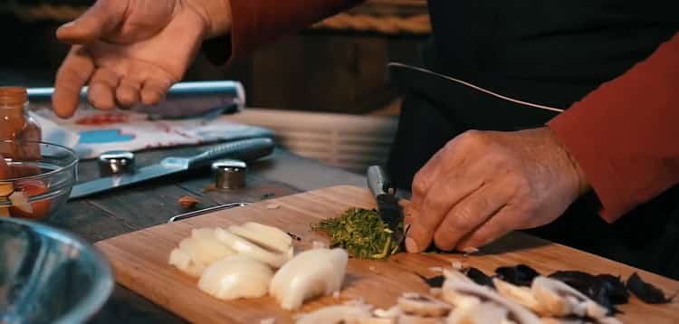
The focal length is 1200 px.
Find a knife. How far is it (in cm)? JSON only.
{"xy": [177, 165], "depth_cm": 122.4}
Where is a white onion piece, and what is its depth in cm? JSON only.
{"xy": [309, 277], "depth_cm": 87.7}
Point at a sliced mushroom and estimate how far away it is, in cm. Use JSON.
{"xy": [563, 300], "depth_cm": 85.7}
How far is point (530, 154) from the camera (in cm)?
96.6
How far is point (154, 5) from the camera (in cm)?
112.2
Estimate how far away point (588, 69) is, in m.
1.100
